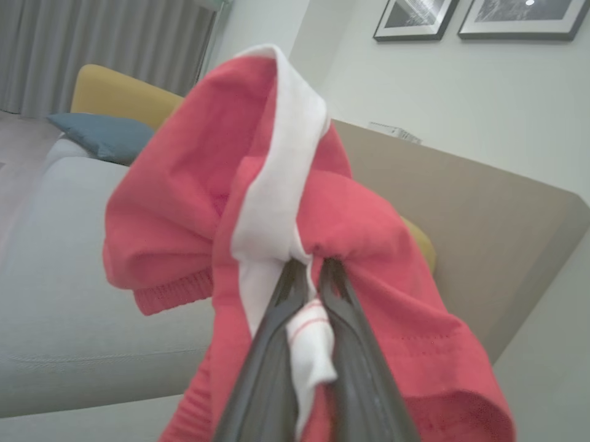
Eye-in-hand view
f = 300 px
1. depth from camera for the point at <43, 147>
Looks like 222.1 centimeters.
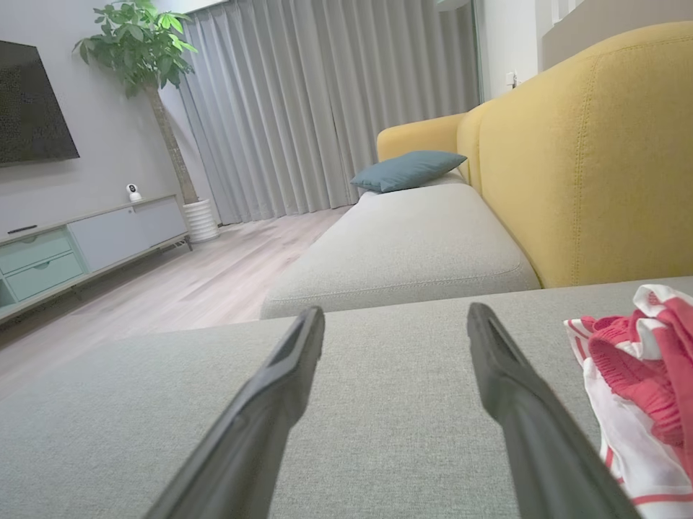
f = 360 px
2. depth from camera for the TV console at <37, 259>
Looks like 208.1 centimeters.
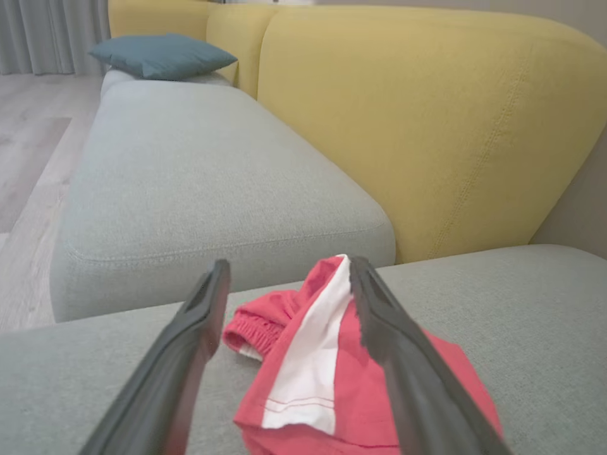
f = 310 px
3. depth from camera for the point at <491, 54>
Looks like 46.9 centimeters.
